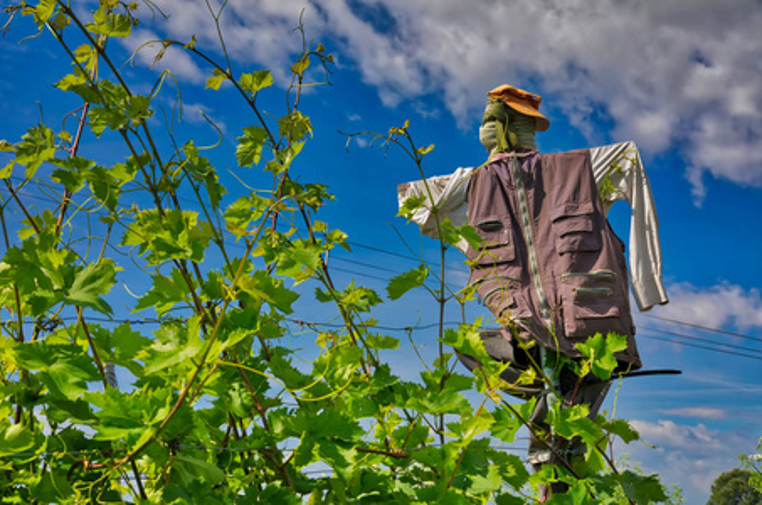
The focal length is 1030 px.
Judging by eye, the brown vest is 10.6 feet from the camera.
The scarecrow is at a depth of 10.5 feet.
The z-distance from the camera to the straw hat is 11.6 feet.
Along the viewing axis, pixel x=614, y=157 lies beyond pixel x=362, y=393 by 5.2 feet.
